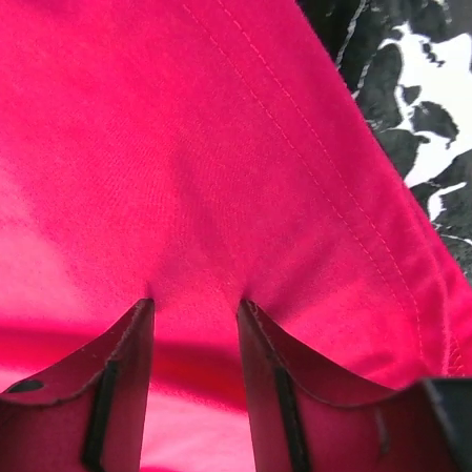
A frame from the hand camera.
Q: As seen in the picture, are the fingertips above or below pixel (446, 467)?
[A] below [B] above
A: B
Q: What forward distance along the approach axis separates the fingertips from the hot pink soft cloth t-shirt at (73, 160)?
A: 0.017 metres
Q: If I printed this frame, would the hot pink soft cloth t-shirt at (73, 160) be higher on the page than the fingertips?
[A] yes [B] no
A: A
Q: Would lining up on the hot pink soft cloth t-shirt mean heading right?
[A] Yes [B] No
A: B
